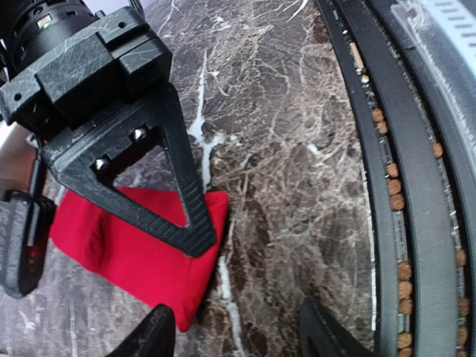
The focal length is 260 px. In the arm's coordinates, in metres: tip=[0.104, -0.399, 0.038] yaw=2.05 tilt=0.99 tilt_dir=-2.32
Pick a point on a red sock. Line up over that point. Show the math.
Red sock: pixel (152, 271)
Spot straight below the gripper: (266, 310)
Error right in the image ≈ -0.077 m
Error up in the image ≈ 0.024 m
Image right, in the arm's axes = (cos(yaw), sin(yaw)) = (cos(2.05), sin(2.05)) = (-0.461, 0.887)
Image up, in the arm's axes = (-sin(yaw), cos(yaw)) = (-0.887, -0.461)
Move = error right × image right + error up × image up = -0.077 × (-0.461, 0.887) + 0.024 × (-0.887, -0.461) = (0.014, -0.079) m
New position = tip + move = (0.104, -0.399) + (0.014, -0.079) = (0.118, -0.478) m
Distance to move = √(0.014² + (-0.079)²) = 0.080 m
Lined up already (within 0.02 m)? 0.080 ≥ 0.02, so no
